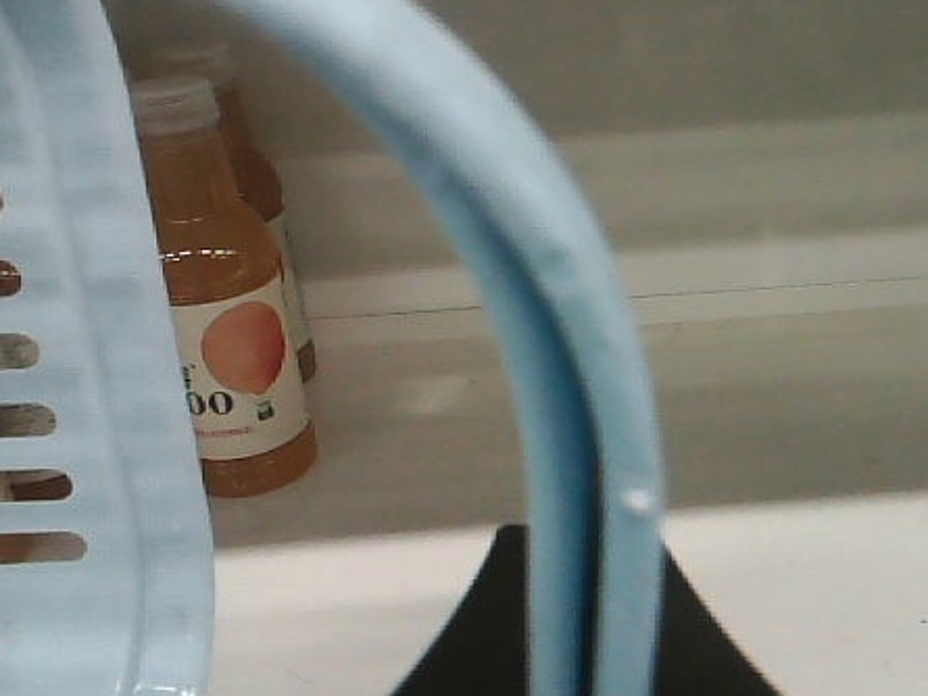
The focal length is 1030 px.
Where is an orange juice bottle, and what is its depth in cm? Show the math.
Position in the image: (215, 246)
Edges: (182, 77), (265, 490)
Apparent size = sqrt((265 - 182)**2 + (490 - 77)**2) = 421 px
True size ~ 19.1 cm
Distance from the camera = focal length * true size / apparent size = 1030 * 19.1 / 421 = 46.7 cm
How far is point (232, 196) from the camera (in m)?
0.475
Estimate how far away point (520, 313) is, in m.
0.082
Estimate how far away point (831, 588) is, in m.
0.410
